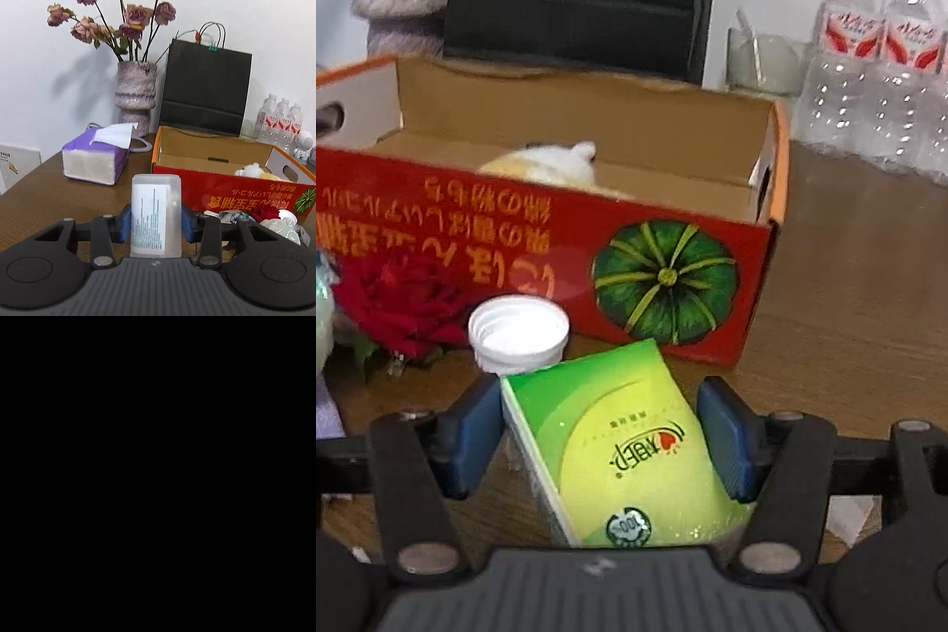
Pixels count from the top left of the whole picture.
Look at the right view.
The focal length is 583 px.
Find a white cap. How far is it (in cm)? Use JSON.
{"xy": [520, 332], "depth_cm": 23.3}
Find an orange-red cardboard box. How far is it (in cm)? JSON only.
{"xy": [444, 219], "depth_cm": 25.1}
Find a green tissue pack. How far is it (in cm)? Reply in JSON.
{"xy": [632, 453], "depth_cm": 12.0}
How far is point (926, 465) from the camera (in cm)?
7.3
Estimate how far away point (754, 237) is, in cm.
21.3
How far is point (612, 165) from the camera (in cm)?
45.9
